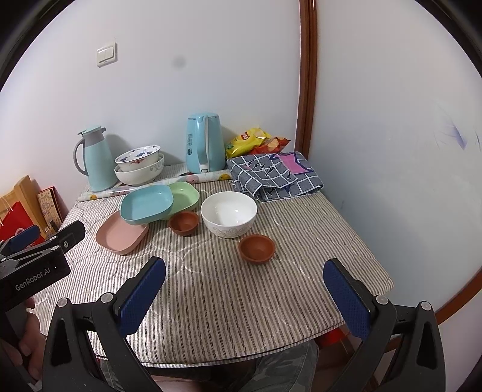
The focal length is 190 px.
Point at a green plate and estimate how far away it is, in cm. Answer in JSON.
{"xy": [185, 196], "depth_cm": 52.7}
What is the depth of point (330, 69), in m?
0.494
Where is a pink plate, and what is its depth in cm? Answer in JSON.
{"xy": [120, 234], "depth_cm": 39.2}
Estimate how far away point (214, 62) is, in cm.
53.6
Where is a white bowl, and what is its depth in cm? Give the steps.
Location: (229, 214)
Edges: (201, 204), (253, 223)
Span in the image = sqrt((253 - 201)**2 + (223 - 204)**2) = 55 px
True span ~ 12.3 cm
Depth = focal length * true span / span in the image = 190 * 12.3 / 55 = 42.5 cm
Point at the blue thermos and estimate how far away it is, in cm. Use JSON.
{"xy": [95, 158], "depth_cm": 48.3}
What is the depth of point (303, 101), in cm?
66.7
